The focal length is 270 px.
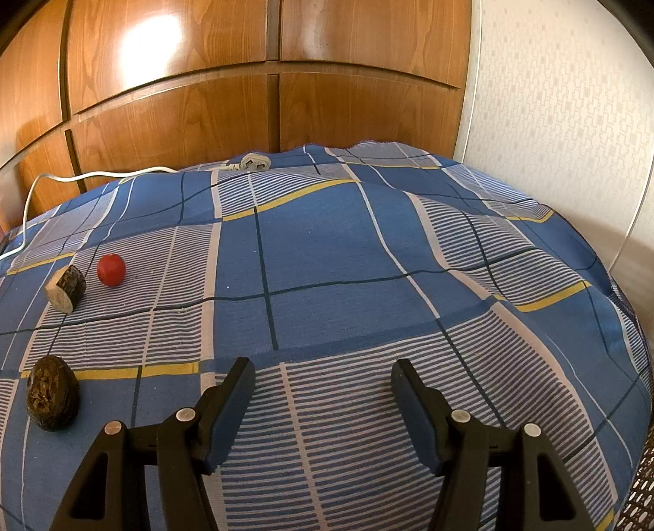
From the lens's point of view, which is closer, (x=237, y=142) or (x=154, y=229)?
(x=154, y=229)

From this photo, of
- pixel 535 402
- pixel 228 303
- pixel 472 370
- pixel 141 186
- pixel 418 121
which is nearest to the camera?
pixel 535 402

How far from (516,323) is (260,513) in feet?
0.518

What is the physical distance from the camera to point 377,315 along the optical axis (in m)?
0.146

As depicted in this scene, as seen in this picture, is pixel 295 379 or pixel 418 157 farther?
pixel 418 157

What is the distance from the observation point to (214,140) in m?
0.376

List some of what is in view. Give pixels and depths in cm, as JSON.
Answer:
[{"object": "small red fruit", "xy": [111, 270], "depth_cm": 14.7}, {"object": "plug", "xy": [253, 162], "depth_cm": 30.2}]

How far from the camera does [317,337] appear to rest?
13.3 centimetres

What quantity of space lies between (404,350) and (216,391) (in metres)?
0.092

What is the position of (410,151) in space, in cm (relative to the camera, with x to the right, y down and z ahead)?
(14.8, -20.6, 42.9)

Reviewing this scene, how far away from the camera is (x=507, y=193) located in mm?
340

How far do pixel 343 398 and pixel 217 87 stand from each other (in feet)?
1.454

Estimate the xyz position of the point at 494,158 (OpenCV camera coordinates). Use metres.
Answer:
(0.321, -0.215, 0.408)

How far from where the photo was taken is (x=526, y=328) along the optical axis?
0.116 m

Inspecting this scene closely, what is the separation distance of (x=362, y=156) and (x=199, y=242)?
12.18 inches

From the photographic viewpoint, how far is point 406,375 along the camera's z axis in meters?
0.091

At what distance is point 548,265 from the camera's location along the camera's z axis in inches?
6.42

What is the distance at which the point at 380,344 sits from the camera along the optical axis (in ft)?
0.426
